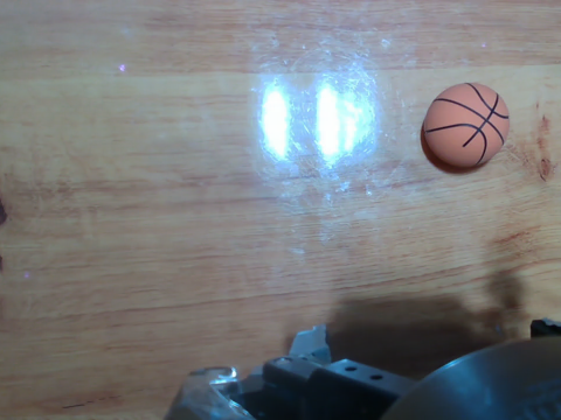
What's the small orange basketball's width? Roughly is fine.
Answer:
6 centimetres.
